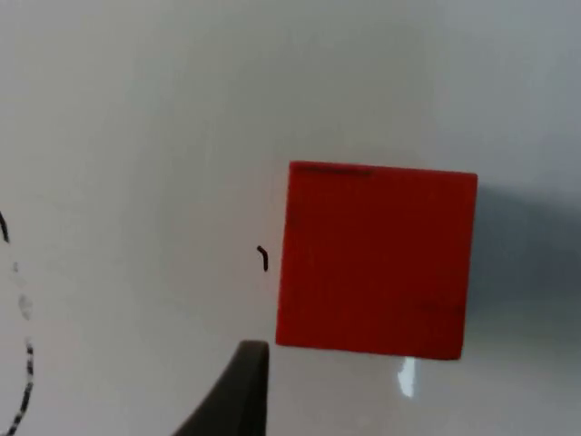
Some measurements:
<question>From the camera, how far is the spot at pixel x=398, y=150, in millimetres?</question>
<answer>The spot at pixel x=398, y=150 sits about 191 millimetres away.</answer>
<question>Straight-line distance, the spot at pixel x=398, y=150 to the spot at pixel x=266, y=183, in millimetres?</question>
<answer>Somewhere around 47 millimetres.</answer>
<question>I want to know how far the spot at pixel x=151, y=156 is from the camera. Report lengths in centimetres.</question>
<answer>The camera is 19.8 centimetres from the spot at pixel x=151, y=156.</answer>
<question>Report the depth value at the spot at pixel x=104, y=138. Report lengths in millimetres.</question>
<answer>About 198 millimetres.</answer>
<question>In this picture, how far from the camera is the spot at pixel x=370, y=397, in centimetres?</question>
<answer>Somewhere near 19.7 centimetres.</answer>
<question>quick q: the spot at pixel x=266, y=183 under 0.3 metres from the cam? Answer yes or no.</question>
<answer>yes</answer>
